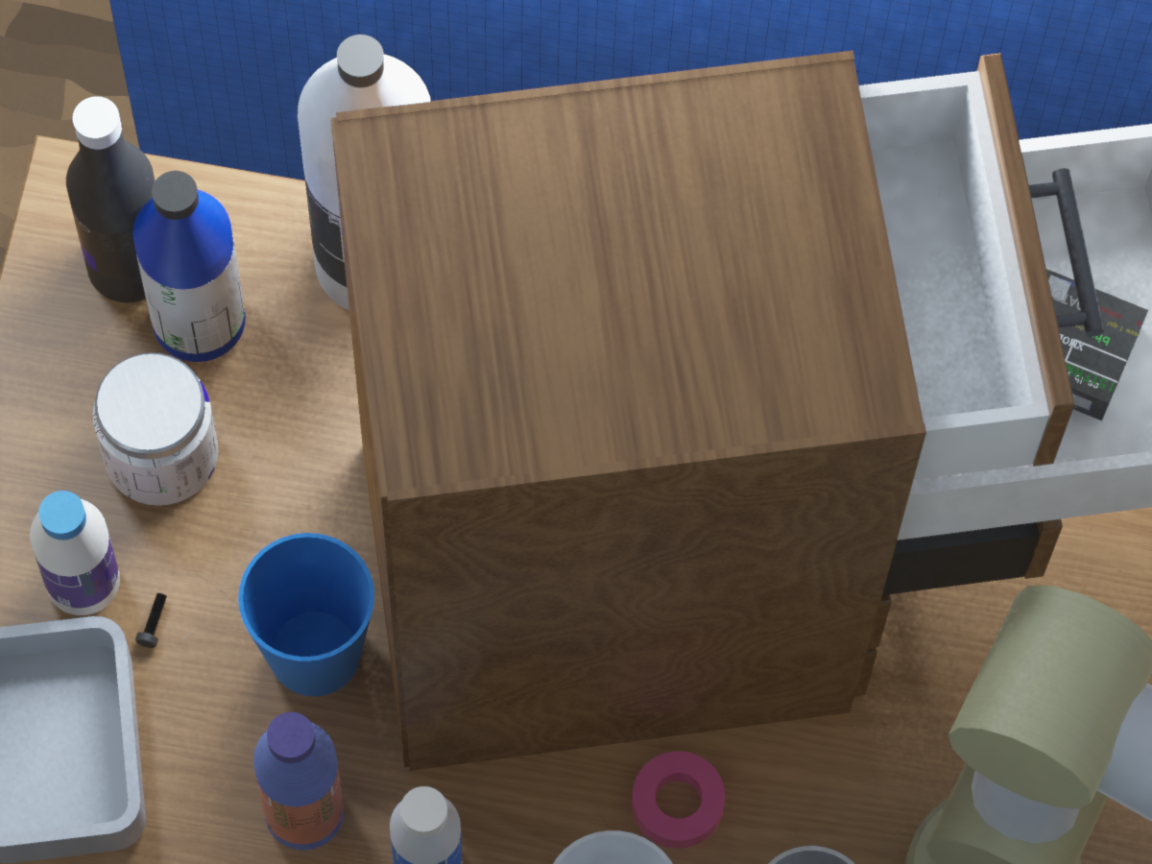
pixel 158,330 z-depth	8.6 ft
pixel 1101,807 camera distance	7.7 ft
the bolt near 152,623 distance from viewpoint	8.4 ft
